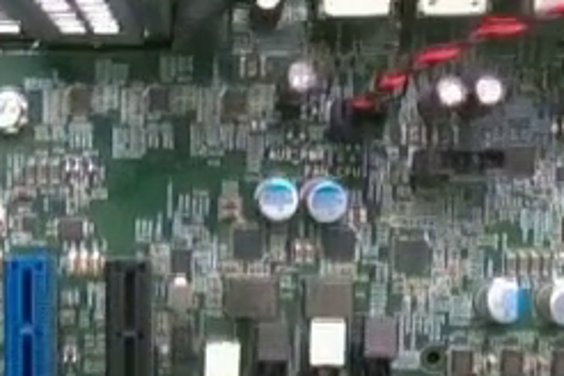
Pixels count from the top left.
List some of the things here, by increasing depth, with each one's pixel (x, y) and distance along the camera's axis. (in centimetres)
1. cylindrical capacitor: [324, 200]; 17.9 cm
2. cylindrical capacitor: [276, 200]; 18.0 cm
3. cylindrical capacitor: [498, 301]; 18.0 cm

